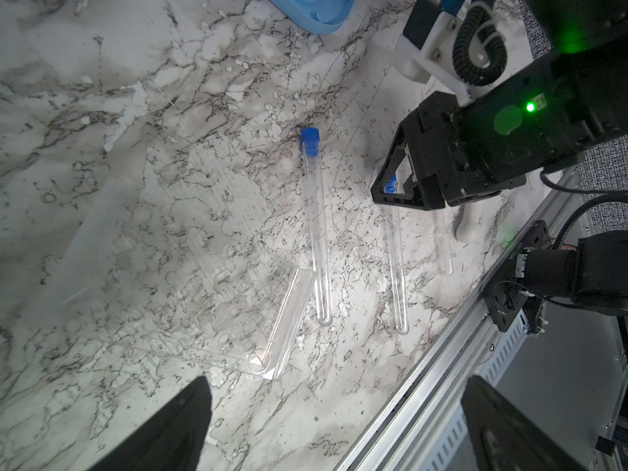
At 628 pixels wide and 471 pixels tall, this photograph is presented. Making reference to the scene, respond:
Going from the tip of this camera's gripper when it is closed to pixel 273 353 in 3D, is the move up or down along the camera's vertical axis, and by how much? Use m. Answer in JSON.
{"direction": "down", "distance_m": 0.037}

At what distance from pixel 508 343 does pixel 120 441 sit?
1.478 feet

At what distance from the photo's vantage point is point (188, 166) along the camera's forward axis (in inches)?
7.69

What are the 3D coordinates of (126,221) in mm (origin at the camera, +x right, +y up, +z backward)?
(-118, 8, -178)

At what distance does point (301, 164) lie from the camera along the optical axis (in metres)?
0.234

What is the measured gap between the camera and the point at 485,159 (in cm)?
16.3

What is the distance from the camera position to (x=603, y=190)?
1.601 ft

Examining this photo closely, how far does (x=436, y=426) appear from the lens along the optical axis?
29.0 centimetres

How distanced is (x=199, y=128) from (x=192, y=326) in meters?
0.133

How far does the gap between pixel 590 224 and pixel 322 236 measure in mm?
650

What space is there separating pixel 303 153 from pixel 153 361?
0.600 ft

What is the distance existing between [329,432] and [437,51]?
30.6 centimetres

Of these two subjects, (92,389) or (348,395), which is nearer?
(92,389)

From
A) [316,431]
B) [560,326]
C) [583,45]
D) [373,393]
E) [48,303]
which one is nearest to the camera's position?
[583,45]

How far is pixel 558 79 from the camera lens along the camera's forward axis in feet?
0.411

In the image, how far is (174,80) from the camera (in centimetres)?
19.5

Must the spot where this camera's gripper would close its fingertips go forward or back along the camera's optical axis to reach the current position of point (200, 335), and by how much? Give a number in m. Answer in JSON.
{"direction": "forward", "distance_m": 0.100}

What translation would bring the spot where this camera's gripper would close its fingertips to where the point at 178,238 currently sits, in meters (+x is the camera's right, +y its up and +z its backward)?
(-0.100, 0.050, -0.097)

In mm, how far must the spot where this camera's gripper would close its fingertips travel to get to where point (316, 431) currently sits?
172

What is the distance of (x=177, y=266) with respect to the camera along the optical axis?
0.620 ft

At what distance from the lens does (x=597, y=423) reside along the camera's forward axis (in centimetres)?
50.2

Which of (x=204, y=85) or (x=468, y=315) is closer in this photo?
(x=204, y=85)

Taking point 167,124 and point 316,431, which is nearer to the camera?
point 167,124

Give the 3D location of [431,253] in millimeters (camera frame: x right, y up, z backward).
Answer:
(141, -20, -301)

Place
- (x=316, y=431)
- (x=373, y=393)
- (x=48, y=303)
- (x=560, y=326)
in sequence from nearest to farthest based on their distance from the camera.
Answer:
(x=48, y=303), (x=316, y=431), (x=373, y=393), (x=560, y=326)

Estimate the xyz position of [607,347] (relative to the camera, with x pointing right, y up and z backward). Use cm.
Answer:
(67.9, -24.2, -54.5)
